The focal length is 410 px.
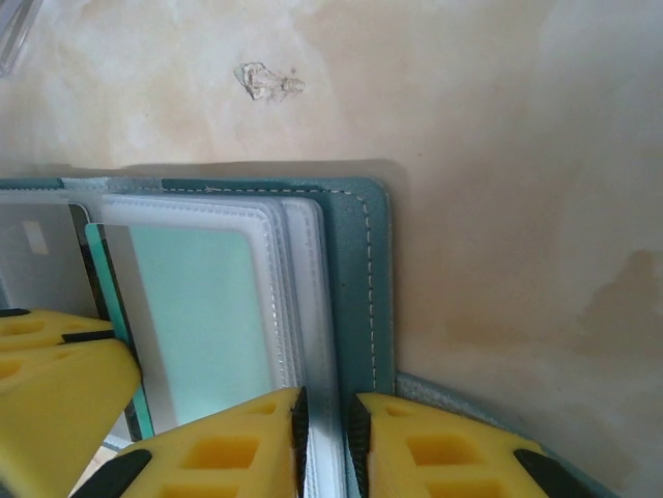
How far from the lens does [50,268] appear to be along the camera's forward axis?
128 millimetres

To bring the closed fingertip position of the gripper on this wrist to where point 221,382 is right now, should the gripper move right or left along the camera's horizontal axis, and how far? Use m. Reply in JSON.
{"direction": "left", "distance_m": 0.029}

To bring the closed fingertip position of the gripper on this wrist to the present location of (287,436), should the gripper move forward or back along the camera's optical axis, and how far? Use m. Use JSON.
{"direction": "back", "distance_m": 0.024}

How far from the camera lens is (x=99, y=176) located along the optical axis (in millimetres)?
117

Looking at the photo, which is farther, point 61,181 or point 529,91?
point 61,181

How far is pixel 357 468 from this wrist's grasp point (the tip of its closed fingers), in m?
0.014

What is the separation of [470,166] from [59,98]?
0.116 meters

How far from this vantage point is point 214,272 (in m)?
0.091

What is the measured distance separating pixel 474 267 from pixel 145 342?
90 mm

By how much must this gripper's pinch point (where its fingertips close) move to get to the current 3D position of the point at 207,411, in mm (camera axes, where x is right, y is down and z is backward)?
(-34, 7, -17)

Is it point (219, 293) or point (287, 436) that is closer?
point (287, 436)

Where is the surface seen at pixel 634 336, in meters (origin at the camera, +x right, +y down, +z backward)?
(0.048, 0.013, -0.064)

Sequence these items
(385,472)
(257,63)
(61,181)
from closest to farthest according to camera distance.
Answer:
(385,472), (257,63), (61,181)

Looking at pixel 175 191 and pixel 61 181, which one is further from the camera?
pixel 61 181

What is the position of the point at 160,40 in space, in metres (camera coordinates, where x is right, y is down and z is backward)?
(-0.039, -0.048, -0.092)

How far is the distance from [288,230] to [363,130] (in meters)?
0.024

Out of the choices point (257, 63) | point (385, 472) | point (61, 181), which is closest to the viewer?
point (385, 472)

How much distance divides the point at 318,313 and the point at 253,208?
0.025 m

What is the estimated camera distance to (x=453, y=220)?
0.238 ft

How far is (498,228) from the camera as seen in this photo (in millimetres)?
69

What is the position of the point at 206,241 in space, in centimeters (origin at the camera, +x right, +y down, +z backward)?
(-2.7, -0.3, -8.8)

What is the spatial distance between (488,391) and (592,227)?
0.120 ft

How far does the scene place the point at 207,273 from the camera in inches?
3.61

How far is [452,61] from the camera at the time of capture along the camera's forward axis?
0.065 metres

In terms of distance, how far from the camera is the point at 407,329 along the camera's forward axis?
8.4 centimetres

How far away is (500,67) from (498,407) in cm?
6.1

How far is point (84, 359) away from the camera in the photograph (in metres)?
0.101
